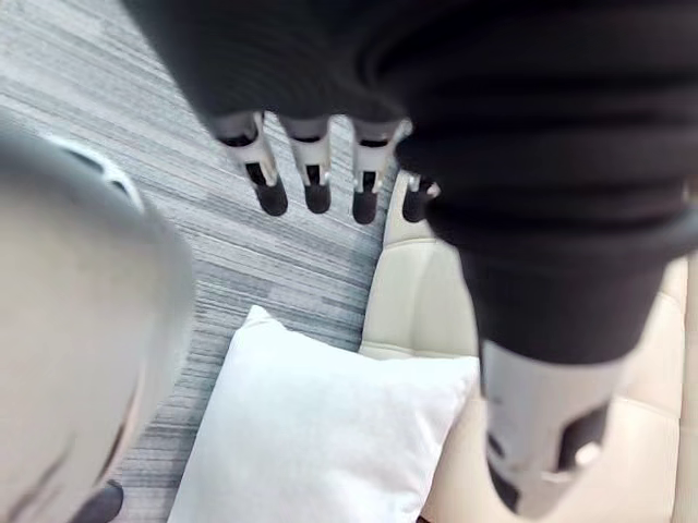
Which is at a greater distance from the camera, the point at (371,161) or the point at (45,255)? The point at (371,161)
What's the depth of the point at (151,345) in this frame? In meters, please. 0.101 m
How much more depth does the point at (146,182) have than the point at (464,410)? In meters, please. 0.146 m
